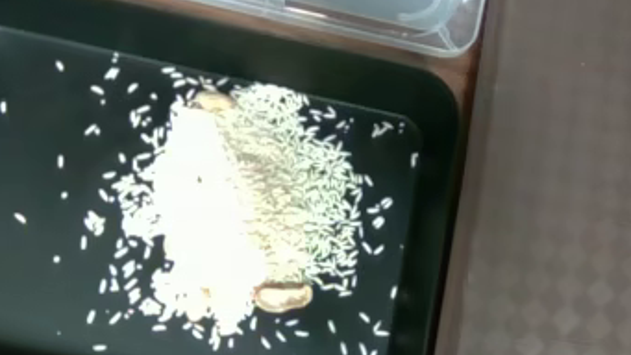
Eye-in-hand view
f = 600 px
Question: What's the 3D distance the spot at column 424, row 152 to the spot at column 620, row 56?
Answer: It's about 137 mm.

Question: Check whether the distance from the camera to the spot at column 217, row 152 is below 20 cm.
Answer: no

